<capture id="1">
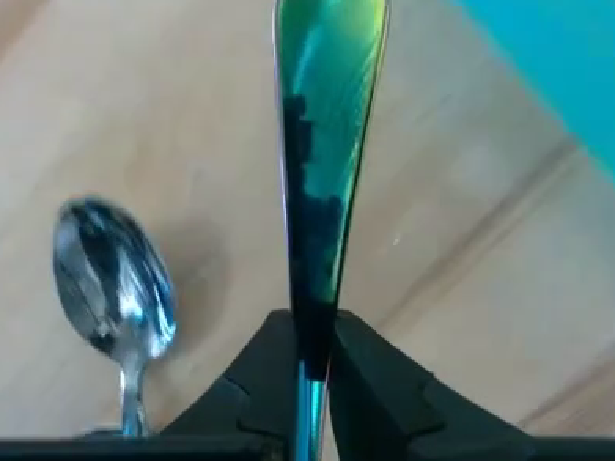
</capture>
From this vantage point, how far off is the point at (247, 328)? 6.5 inches
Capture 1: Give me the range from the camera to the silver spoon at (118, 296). 5.7 inches
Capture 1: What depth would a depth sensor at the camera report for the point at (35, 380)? 6.7 inches
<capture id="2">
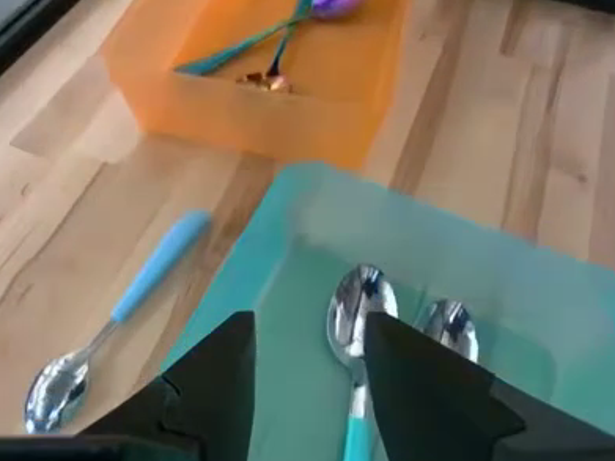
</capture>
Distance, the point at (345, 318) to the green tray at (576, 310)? 4.6 inches
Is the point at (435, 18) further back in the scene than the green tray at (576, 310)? yes
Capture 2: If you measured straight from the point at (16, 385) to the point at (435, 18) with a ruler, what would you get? 17.0 inches
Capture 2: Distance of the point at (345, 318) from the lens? 10.9 inches
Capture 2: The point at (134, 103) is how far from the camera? 13.6 inches
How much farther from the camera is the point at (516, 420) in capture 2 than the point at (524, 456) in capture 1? 1.1 inches
